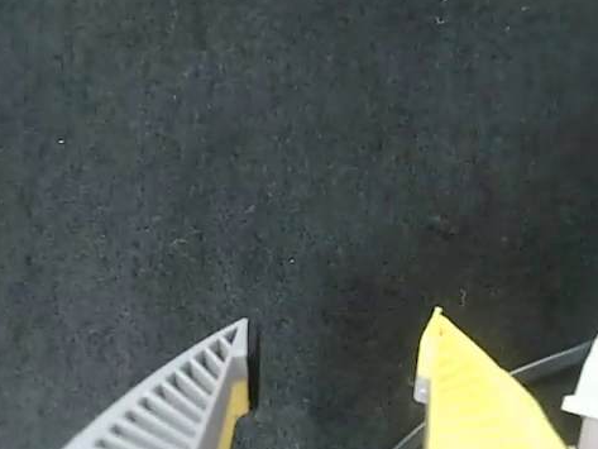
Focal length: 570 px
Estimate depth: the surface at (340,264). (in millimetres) 157 mm.
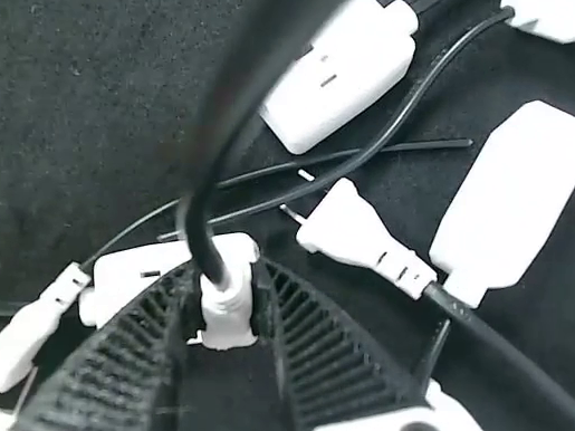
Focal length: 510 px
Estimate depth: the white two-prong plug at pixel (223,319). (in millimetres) 122 mm.
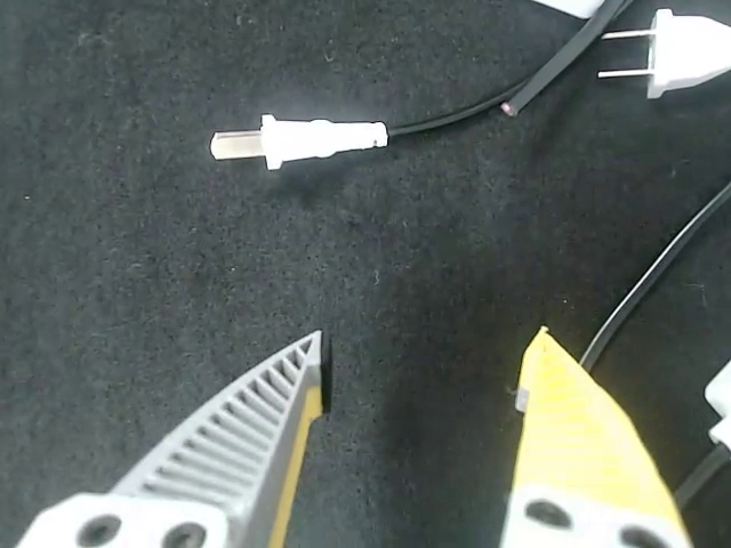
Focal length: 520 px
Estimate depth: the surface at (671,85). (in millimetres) 155 mm.
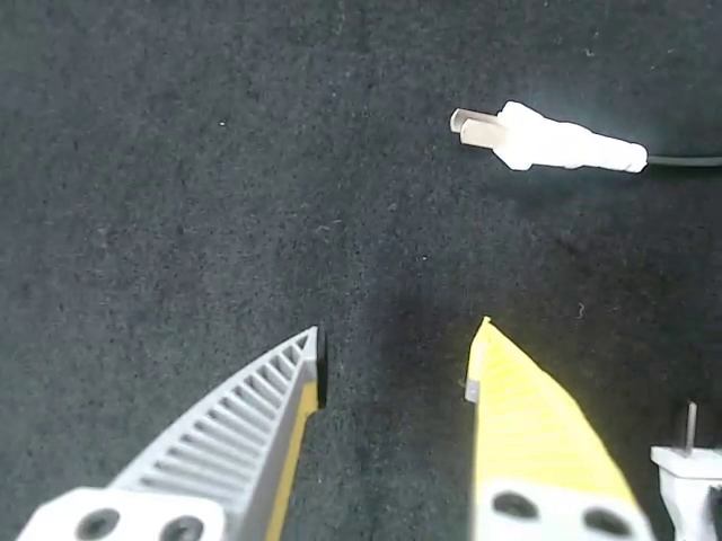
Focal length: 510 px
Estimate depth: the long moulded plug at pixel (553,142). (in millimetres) 140 mm.
